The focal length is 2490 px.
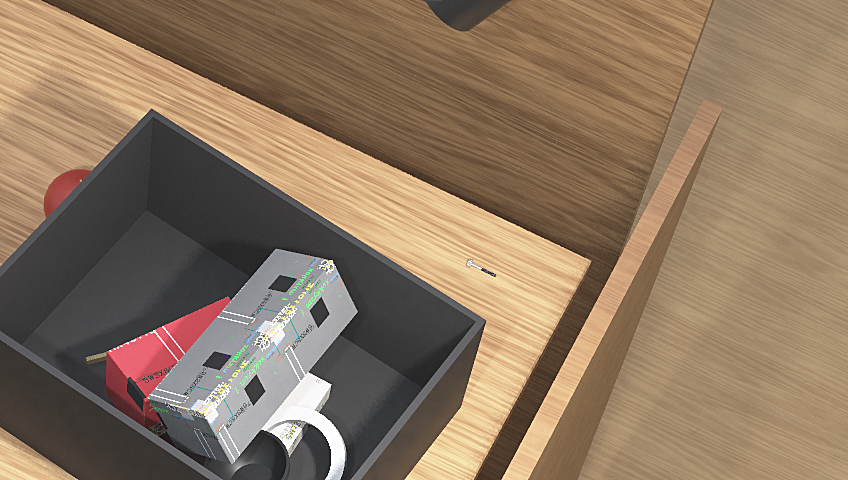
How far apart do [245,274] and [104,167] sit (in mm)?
225

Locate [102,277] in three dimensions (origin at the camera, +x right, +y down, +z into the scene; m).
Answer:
(-0.330, 0.038, 2.556)

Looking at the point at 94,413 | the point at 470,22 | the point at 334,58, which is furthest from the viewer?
the point at 334,58

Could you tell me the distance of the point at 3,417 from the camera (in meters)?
2.430

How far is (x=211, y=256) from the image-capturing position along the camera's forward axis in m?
2.588

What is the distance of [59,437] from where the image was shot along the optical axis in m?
2.386

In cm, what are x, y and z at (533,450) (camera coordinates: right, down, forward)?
(9.5, 18.2, 215.5)

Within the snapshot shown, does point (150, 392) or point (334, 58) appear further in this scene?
point (334, 58)

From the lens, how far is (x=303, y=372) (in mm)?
2371

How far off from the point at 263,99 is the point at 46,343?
1.805 ft

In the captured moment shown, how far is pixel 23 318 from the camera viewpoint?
2.463 meters

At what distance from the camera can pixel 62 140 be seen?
264.6 centimetres

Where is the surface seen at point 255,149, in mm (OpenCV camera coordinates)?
(-181, -97, 2673)

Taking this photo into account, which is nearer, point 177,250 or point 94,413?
point 94,413

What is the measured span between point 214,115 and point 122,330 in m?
0.291

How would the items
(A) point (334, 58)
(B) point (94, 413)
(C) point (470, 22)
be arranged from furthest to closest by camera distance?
(A) point (334, 58) → (C) point (470, 22) → (B) point (94, 413)

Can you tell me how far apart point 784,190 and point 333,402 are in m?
1.421

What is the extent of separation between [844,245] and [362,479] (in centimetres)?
160.2

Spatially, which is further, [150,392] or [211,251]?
[211,251]

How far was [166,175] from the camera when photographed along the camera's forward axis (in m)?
2.535

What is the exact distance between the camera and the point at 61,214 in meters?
2.397

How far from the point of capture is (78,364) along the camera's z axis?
2497mm

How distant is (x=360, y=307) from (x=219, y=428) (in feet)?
0.855
